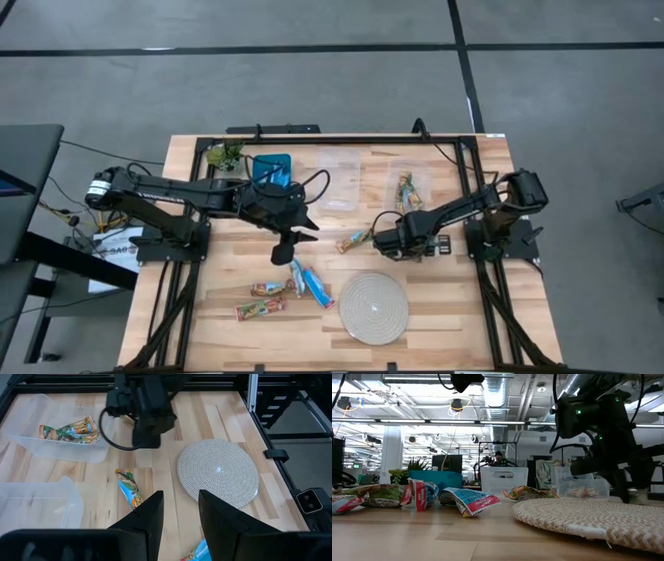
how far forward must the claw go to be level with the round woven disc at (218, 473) 0.279 m.
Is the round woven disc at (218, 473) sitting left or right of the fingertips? Right.
